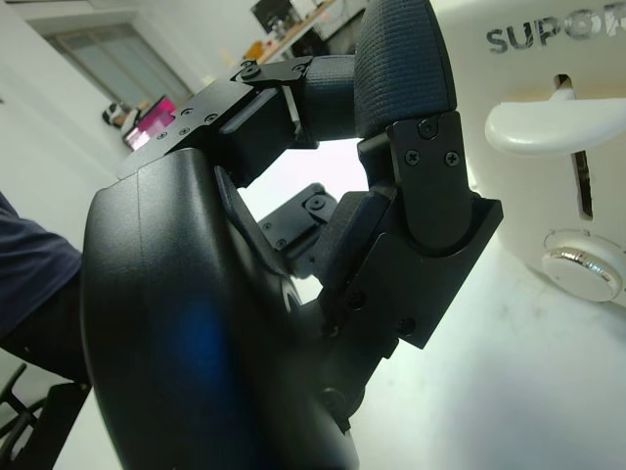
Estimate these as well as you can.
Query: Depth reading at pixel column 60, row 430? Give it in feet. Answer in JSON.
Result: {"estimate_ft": 2.8}
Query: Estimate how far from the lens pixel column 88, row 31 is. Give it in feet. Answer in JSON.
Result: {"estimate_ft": 8.0}
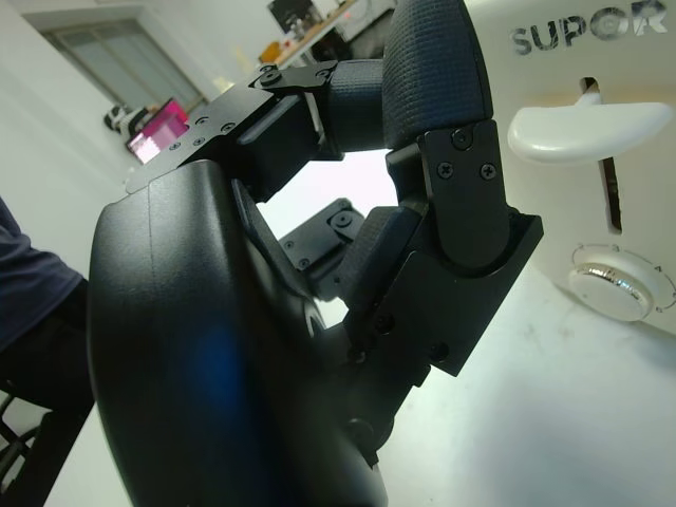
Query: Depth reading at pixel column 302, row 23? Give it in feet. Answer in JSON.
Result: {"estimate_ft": 6.8}
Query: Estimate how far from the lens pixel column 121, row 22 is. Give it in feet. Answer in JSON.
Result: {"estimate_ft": 8.9}
